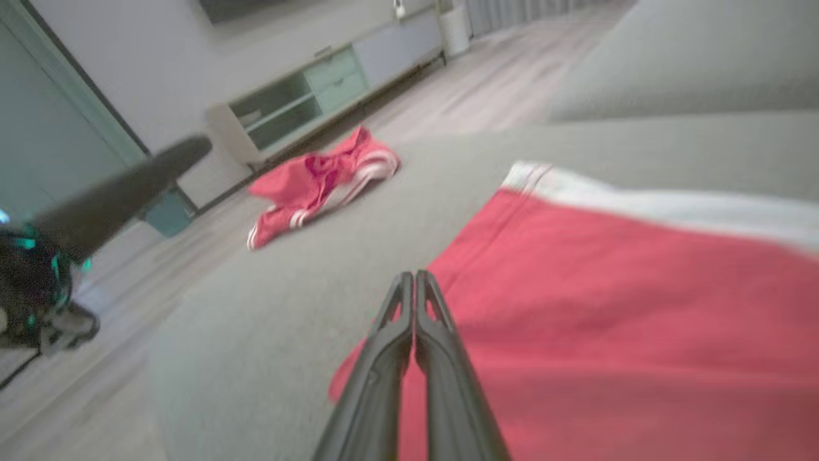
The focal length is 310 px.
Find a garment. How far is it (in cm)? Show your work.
Pixel: (317, 181)
Edge pixels: (300, 156), (327, 210)
Size in the image = √((327 - 300)² + (210 - 156)²) = 60 px
Real size ≈ 7.5 cm
Distance from the camera = focal length · real size / size in the image = 310 · 7.5 / 60 = 38.8 cm
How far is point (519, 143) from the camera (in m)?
0.34
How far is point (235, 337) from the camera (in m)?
0.28
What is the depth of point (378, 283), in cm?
24.1
